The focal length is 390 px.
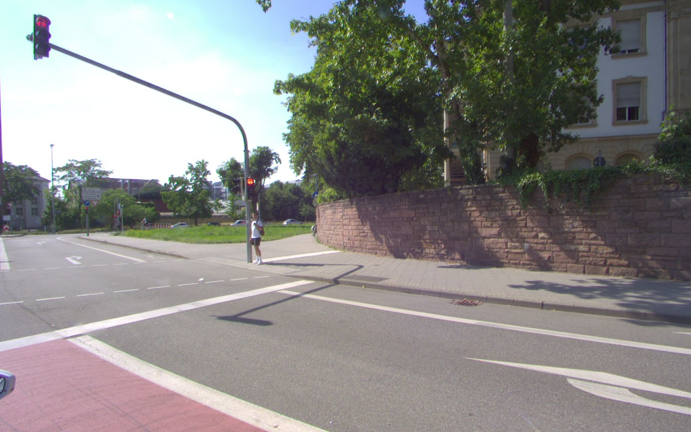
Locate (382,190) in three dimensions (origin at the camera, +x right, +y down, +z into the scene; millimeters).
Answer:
(1603, -1072, 16723)

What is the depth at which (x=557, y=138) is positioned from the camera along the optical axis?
14.7 m

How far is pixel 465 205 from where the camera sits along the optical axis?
11902 millimetres

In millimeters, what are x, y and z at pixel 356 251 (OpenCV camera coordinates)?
(492, 1528, 17226)

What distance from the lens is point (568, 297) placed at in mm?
7379

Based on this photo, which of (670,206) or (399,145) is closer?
(670,206)

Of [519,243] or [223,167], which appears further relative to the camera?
[223,167]

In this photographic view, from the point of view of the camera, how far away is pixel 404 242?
14174 millimetres

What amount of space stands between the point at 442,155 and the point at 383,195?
319 centimetres

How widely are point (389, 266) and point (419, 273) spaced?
1675 mm

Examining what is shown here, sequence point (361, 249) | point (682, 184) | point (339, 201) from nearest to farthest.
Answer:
point (682, 184) < point (361, 249) < point (339, 201)

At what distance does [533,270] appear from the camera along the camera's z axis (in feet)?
33.8

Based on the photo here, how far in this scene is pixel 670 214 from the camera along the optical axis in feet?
27.3

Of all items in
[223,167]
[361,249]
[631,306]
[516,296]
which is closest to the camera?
[631,306]

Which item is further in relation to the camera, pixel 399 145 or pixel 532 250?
pixel 399 145

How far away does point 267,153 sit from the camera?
5348 cm

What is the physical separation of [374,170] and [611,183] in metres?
8.63

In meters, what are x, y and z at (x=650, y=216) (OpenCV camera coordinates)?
(6.93, 0.01, 8.57)

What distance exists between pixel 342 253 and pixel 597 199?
32.6 feet

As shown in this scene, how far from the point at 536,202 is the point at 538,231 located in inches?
29.6

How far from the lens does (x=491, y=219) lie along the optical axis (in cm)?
1128

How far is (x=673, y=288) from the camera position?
7.70 m

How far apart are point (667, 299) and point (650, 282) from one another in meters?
1.66
